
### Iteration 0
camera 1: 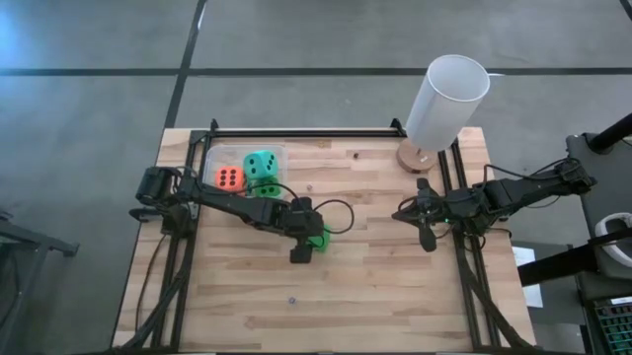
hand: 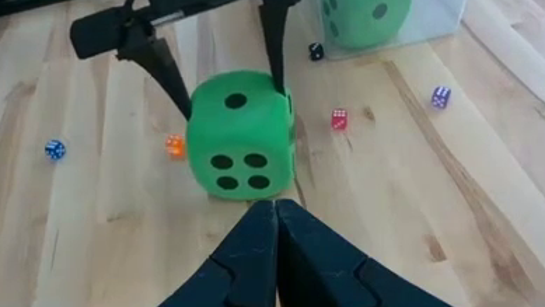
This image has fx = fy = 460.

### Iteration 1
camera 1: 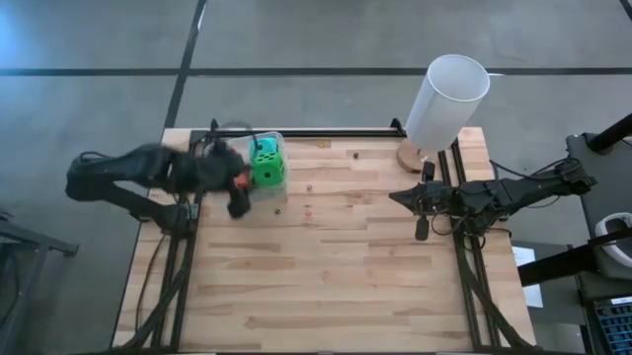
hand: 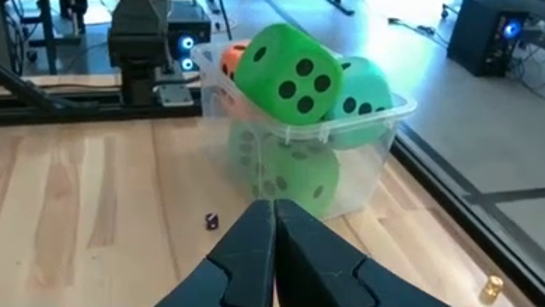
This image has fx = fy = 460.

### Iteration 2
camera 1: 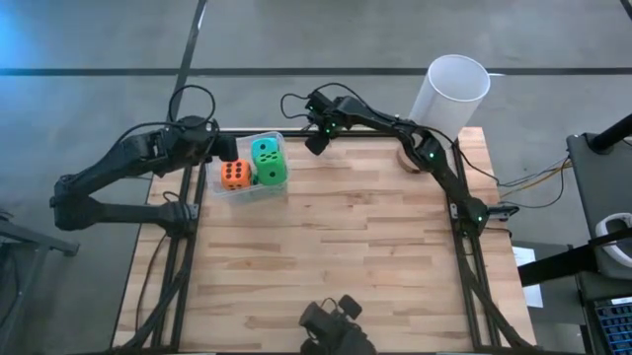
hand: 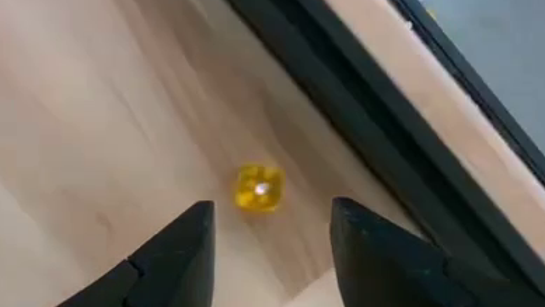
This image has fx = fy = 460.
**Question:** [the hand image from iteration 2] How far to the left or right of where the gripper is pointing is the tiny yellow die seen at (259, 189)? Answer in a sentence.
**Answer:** It comes to 0.4 cm left.

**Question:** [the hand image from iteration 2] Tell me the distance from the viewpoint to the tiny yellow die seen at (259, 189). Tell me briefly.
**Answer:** Roughly 14.7 cm from the viewpoint.

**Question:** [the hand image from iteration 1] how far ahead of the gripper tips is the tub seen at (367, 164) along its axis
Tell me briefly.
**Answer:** Roughly 38.6 cm ahead of the tips.

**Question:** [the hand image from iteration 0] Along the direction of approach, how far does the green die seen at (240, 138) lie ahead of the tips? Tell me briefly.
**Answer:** Close to 21.5 cm.

